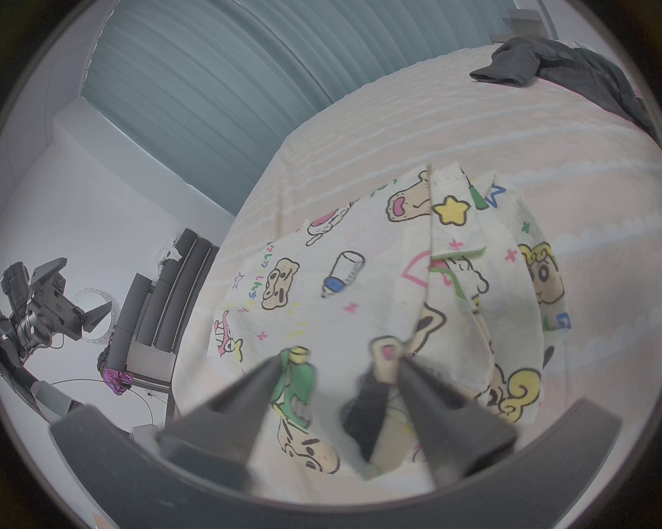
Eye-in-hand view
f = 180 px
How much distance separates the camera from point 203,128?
approximately 1.090 m
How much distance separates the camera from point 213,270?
approximately 0.493 m
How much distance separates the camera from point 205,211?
approximately 1.695 m
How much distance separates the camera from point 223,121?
approximately 1.077 m
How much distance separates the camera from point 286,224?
approximately 0.314 m
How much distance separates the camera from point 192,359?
approximately 0.301 m
